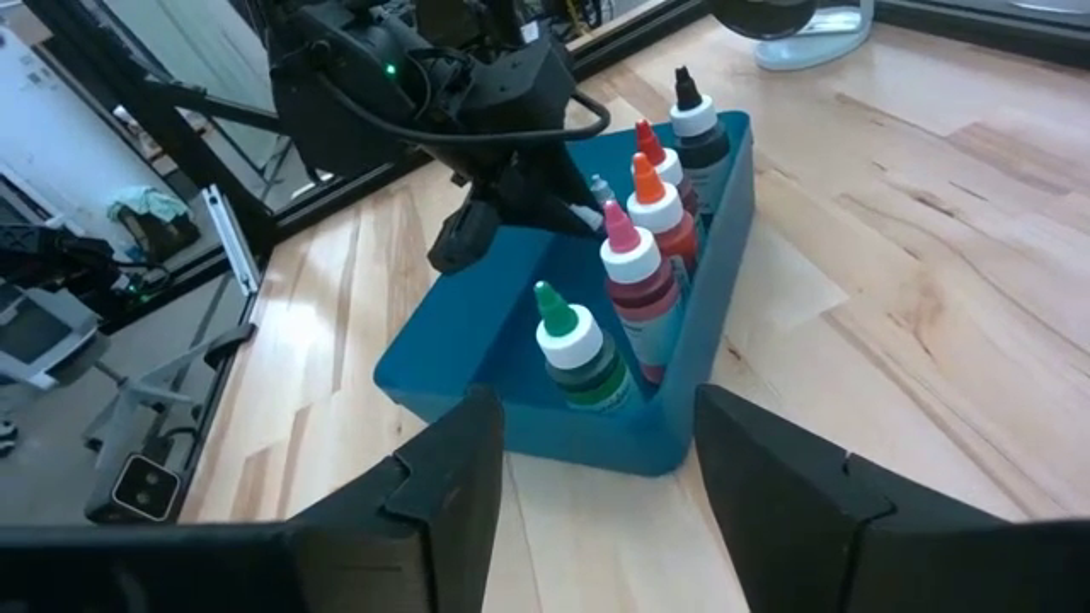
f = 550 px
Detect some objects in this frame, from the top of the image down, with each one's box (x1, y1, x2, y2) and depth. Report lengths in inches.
blue plastic bin: [375, 112, 754, 475], 16.1 in
pink capped bottle: [600, 201, 685, 385], 10.7 in
green capped bottle: [535, 281, 642, 412], 9.7 in

